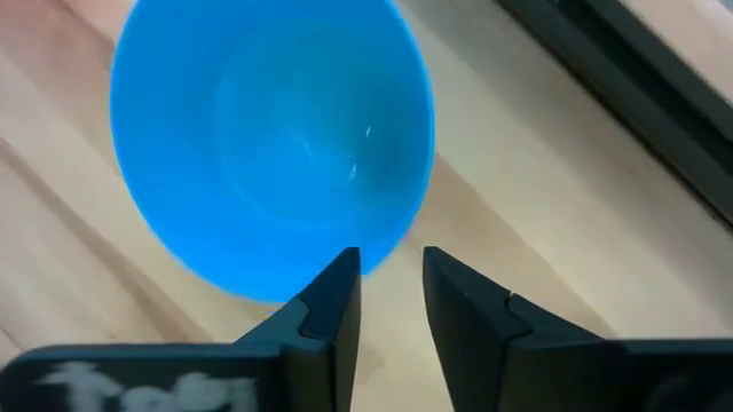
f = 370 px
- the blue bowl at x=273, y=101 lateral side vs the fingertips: left
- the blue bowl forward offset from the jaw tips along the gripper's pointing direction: 74mm
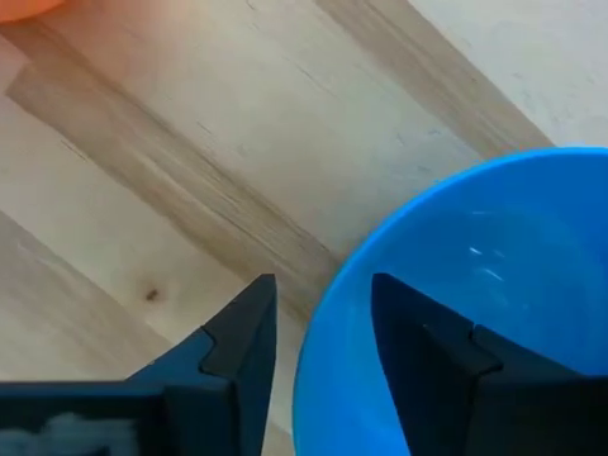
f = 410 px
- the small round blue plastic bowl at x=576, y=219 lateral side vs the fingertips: right
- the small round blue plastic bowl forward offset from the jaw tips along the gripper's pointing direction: 20mm
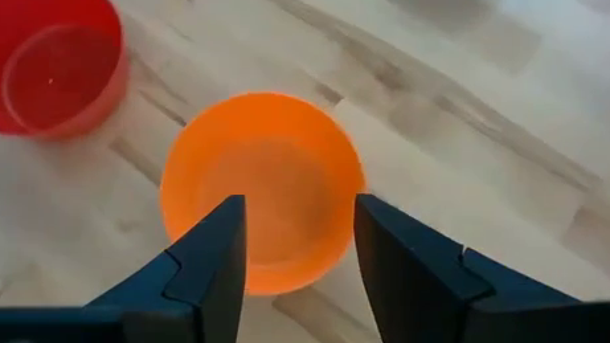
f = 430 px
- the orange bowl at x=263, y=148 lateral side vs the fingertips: left
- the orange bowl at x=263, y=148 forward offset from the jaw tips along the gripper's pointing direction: 185mm
